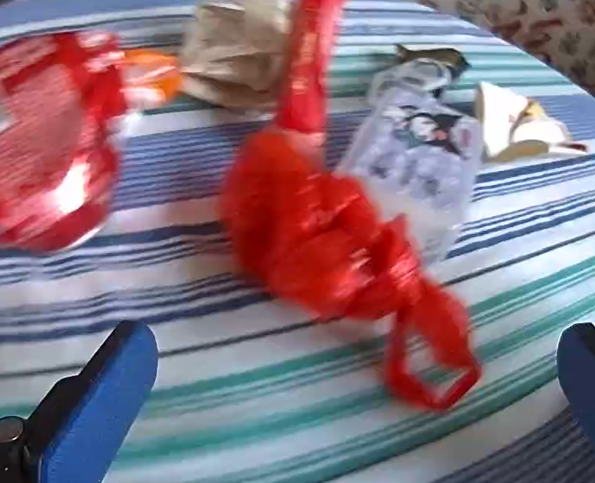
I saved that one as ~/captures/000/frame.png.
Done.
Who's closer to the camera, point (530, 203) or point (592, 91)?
point (530, 203)
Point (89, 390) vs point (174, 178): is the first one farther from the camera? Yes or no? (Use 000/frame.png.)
no
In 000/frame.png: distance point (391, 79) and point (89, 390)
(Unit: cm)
23.0 centimetres
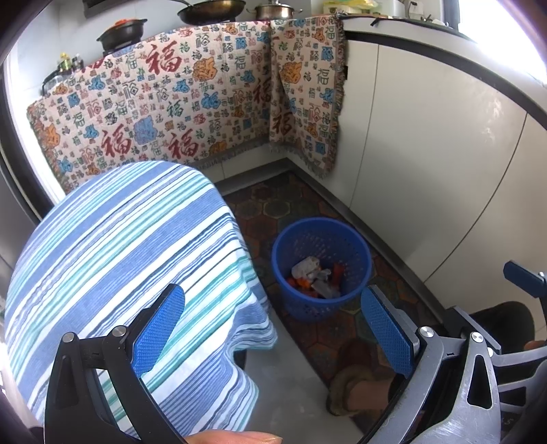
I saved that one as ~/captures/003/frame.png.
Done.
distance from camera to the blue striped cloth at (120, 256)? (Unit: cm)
27.4 centimetres
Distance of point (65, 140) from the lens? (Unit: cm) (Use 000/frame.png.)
17.8 centimetres
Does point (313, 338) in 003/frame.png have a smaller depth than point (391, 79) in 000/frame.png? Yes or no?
no
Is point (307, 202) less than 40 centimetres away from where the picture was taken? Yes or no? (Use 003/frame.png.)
no
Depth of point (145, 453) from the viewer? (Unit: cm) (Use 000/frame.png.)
15.2 centimetres
